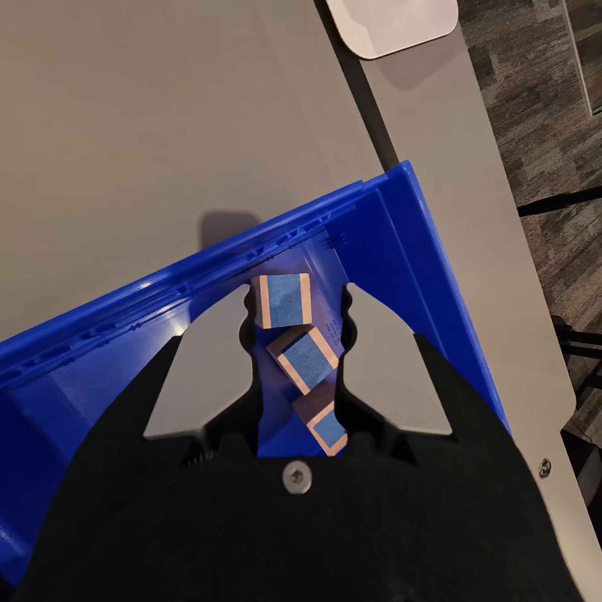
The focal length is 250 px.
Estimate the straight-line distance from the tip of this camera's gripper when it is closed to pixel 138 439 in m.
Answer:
0.101

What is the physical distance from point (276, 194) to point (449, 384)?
7.95 inches

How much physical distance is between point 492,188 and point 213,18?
342 millimetres

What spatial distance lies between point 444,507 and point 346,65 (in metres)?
0.330

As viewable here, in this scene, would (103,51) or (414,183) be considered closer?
(414,183)

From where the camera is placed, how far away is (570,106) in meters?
1.592

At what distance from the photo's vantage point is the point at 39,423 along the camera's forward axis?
0.171 metres

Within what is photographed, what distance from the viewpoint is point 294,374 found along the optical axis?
192 mm

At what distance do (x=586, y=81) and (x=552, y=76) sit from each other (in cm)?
38.6

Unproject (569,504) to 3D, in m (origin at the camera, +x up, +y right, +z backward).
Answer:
(-0.372, 0.492, -0.463)

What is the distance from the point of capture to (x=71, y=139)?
173 millimetres

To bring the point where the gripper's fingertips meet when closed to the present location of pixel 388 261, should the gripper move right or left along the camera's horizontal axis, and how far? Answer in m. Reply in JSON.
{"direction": "right", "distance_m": 0.069}

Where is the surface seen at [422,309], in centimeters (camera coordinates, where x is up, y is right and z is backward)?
(-0.6, 9.2, -19.2)

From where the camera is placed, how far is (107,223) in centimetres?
18.2

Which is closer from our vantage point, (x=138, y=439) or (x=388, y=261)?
(x=138, y=439)

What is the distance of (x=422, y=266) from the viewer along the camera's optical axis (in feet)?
0.568

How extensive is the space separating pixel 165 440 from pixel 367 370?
58 mm

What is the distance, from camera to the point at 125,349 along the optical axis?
18.6 centimetres

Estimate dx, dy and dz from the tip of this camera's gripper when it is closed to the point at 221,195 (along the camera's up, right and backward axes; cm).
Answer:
(8.1, -6.4, -6.3)

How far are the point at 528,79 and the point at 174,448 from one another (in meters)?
2.316

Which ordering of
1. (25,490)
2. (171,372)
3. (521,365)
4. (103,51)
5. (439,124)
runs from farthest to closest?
(521,365) → (439,124) → (103,51) → (25,490) → (171,372)

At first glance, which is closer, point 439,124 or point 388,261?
point 388,261

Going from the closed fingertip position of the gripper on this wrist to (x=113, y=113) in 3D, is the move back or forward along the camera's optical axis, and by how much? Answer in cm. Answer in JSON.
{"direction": "forward", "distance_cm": 3.5}

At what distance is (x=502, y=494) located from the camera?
5.1 centimetres

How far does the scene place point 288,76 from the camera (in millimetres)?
224

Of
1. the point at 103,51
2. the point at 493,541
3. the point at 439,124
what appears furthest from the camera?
the point at 439,124

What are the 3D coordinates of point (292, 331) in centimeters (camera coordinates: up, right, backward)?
(-2.6, -0.8, -21.7)
